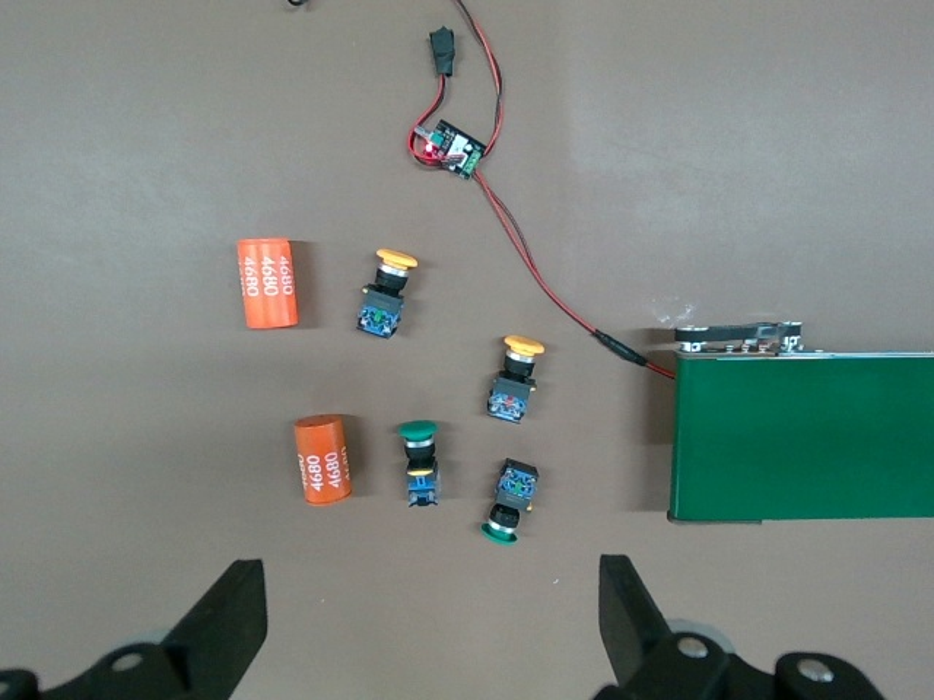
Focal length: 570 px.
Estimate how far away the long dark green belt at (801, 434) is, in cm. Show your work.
True size ≈ 15.0 cm
Opposite edges: (801, 352), (801, 518)
Apparent size = 518 - 352 = 166 px
Depth = focal length × true size / apparent size = 570 × 15.0 / 166 = 51.5 cm
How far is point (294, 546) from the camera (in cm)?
59.5
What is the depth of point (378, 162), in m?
0.527
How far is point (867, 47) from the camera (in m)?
0.502
